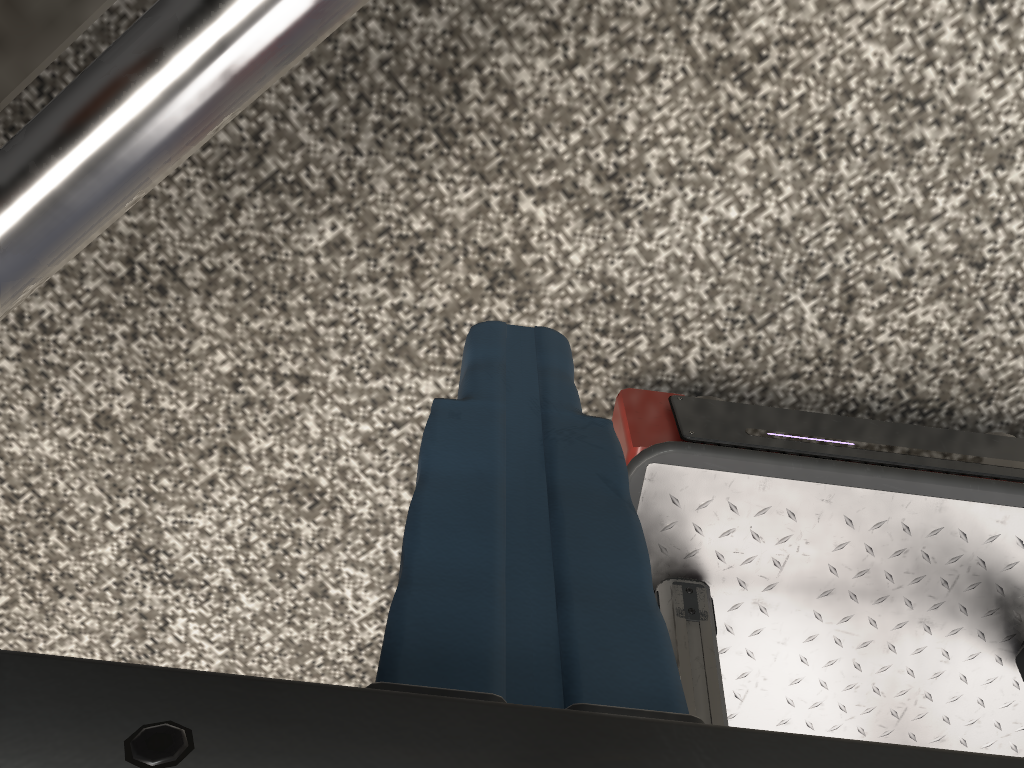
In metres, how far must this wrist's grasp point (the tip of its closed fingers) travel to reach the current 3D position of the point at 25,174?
0.284

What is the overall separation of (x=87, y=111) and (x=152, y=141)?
1.04 inches

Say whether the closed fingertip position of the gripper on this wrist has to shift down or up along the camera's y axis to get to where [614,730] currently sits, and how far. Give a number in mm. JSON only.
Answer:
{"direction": "down", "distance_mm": 29}

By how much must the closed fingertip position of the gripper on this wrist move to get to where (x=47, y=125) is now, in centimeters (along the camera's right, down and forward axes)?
(-18.8, -10.3, 18.1)

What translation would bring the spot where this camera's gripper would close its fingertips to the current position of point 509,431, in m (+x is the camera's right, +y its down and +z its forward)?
(0.000, 0.009, -0.055)

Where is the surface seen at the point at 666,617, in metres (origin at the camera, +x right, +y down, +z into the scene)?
(0.145, 0.219, 0.904)

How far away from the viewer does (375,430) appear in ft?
3.603

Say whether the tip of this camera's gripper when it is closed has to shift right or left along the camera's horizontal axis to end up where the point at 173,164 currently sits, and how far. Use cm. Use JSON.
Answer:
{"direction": "left", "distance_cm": 14.3}

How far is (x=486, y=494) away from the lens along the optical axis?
13.1 centimetres

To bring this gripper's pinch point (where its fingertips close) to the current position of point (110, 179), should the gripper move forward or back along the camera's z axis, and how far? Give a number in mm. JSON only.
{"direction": "forward", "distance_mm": 188}

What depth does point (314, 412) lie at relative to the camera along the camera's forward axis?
1.090 meters

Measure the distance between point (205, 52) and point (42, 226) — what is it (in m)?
0.105

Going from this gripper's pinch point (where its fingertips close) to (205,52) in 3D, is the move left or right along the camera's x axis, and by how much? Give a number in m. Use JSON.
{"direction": "left", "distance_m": 0.118}

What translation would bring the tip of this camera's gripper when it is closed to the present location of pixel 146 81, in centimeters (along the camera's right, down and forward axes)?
(-14.3, -11.6, 16.7)

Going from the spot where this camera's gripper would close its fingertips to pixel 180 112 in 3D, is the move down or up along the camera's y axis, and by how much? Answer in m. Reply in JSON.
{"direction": "up", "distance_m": 0.106}

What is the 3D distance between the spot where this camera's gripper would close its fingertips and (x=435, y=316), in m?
0.839

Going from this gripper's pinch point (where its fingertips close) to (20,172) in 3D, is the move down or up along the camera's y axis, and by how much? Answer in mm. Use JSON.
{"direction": "up", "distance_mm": 85}

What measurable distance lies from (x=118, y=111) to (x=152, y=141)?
0.054 ft

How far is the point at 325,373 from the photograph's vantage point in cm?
106.9

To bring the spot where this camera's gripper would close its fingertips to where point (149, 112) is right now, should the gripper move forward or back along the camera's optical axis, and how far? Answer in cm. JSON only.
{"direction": "forward", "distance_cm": 17.2}
